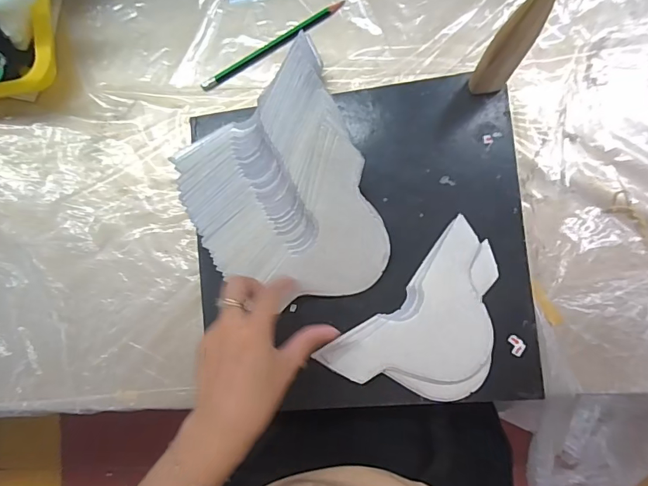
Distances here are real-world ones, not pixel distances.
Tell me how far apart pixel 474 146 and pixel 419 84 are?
79 millimetres

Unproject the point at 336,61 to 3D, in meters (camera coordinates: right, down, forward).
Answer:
(0.012, -0.186, 0.441)

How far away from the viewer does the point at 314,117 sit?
0.35 meters

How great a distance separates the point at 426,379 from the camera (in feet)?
1.27

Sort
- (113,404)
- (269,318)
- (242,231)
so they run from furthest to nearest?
(113,404) > (242,231) > (269,318)

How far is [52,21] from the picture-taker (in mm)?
461

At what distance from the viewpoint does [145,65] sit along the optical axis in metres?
0.46

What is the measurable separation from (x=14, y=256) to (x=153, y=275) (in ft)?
0.54

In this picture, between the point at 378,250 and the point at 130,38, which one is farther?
the point at 130,38

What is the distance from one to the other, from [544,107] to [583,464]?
15.60 inches

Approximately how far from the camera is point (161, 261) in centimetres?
44.1

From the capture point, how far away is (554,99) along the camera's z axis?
42.0 centimetres

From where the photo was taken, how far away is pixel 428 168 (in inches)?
16.08

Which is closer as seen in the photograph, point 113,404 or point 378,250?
point 378,250

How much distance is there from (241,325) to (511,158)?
285 millimetres

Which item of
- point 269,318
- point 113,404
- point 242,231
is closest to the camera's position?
point 269,318

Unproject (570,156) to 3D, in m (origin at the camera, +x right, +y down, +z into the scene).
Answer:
(0.227, -0.080, 0.418)

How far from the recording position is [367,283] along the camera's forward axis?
39.9 cm

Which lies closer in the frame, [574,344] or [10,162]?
[574,344]

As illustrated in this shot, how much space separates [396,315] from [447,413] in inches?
5.88

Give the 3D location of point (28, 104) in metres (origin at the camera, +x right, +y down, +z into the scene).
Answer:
(-0.342, -0.160, 0.465)

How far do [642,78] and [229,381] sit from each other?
45.1cm

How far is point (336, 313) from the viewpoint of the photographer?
40.5 cm
